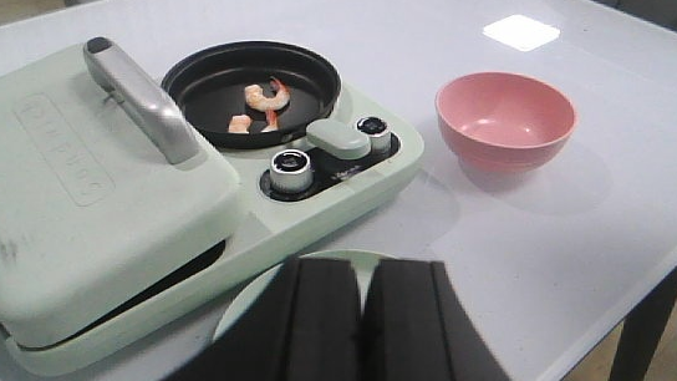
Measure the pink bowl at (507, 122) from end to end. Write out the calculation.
Real size ≈ 14.0 cm
Opposite edges: (438, 122), (575, 122)
Size in the image = 575 − 438 = 137 px
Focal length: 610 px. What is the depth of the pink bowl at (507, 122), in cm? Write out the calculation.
Distance from the camera = focal length × real size / size in the image = 610 × 14.0 / 137 = 62.3 cm
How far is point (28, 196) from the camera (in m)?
0.409
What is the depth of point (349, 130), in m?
0.495
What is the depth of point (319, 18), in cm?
88.2
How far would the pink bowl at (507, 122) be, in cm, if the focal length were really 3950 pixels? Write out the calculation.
Distance from the camera = focal length × real size / size in the image = 3950 × 14.0 / 137 = 403.6 cm
